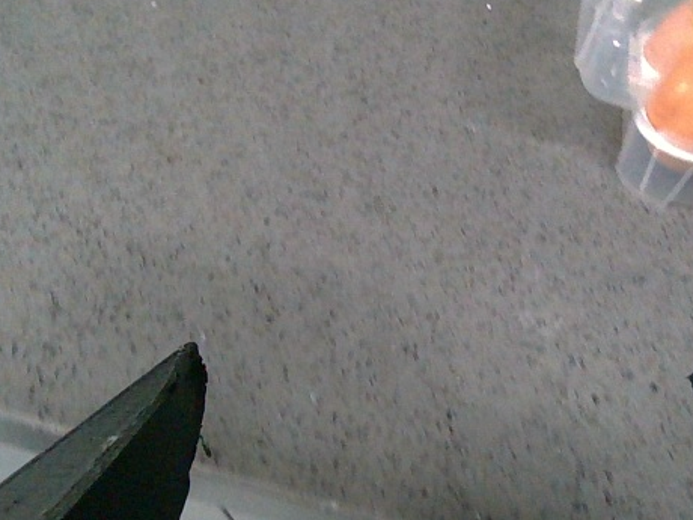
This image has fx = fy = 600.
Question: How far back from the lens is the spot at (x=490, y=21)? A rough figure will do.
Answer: 34 centimeters

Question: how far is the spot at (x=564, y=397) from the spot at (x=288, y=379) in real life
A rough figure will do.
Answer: 9 centimeters

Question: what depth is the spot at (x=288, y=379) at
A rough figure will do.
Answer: 21 centimeters

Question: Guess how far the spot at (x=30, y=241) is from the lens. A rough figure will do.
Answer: 25 centimeters

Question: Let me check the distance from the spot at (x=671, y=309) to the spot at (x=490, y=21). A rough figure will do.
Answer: 20 centimeters

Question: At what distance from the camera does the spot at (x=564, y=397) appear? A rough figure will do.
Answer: 20 centimeters

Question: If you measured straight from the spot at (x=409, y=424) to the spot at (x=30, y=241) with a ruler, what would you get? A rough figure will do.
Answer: 17 centimeters

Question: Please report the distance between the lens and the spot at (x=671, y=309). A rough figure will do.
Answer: 22 centimeters

